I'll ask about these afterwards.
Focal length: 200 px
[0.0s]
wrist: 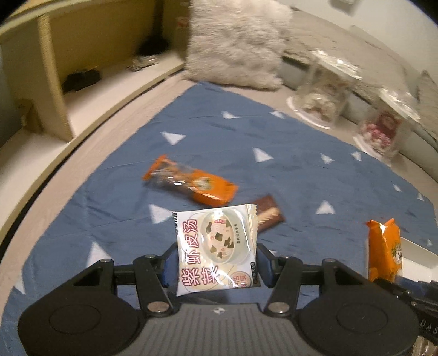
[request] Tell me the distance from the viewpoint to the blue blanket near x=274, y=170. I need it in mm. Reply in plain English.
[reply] The blue blanket near x=274, y=170 is at a depth of 396 mm.
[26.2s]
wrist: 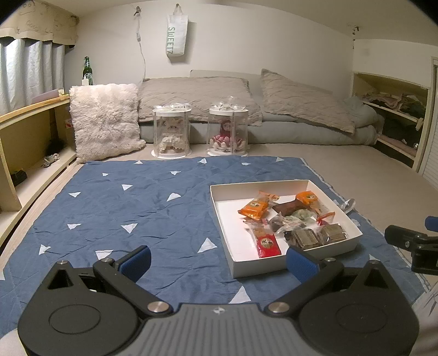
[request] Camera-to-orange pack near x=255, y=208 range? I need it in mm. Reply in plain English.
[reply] The distance between the lens and the orange pack near x=255, y=208 is 508 mm.
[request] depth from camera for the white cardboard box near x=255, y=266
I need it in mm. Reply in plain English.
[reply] From the lens, the white cardboard box near x=255, y=266 is about 352 mm away.
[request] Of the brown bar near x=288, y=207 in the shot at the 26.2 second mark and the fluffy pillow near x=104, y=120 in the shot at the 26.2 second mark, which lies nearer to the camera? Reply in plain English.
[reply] Between the brown bar near x=288, y=207 in the shot at the 26.2 second mark and the fluffy pillow near x=104, y=120 in the shot at the 26.2 second mark, the one more in the foreground is the brown bar.
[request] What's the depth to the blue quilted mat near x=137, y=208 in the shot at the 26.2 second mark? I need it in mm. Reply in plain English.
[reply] Along the camera's viewing axis, the blue quilted mat near x=137, y=208 in the shot at the 26.2 second mark is 539 mm out.
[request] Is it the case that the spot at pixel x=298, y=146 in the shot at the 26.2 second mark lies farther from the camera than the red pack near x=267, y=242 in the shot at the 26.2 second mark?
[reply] yes
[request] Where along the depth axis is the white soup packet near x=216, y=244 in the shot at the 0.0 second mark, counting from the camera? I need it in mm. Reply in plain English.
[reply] Relative to the camera, the white soup packet near x=216, y=244 in the shot at the 0.0 second mark sits at a depth of 136 mm.
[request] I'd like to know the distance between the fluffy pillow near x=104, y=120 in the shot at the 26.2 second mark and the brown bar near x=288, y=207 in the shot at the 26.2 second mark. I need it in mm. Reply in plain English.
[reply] The vector from the fluffy pillow near x=104, y=120 in the shot at the 26.2 second mark to the brown bar near x=288, y=207 in the shot at the 26.2 second mark has a length of 821 mm.
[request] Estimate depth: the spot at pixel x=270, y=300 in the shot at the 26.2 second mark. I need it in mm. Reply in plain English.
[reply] The distance between the camera and the spot at pixel x=270, y=300 in the shot at the 26.2 second mark comes out to 315 mm.
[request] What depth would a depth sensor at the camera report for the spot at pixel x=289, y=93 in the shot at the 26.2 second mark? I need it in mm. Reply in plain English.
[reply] From the lens, the spot at pixel x=289, y=93 in the shot at the 26.2 second mark is about 1174 mm away.
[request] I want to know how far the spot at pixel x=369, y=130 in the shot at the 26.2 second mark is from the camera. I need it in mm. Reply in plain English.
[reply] The distance from the camera to the spot at pixel x=369, y=130 in the shot at the 26.2 second mark is 1234 mm.
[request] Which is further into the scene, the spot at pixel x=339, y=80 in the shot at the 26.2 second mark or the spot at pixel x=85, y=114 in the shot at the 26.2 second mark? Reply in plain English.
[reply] Comparing how far the spot at pixel x=339, y=80 in the shot at the 26.2 second mark and the spot at pixel x=85, y=114 in the shot at the 26.2 second mark are from the camera, the farther is the spot at pixel x=339, y=80 in the shot at the 26.2 second mark.
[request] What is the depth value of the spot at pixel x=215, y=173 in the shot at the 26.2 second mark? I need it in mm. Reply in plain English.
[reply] The camera is separated from the spot at pixel x=215, y=173 in the shot at the 26.2 second mark by 735 mm.
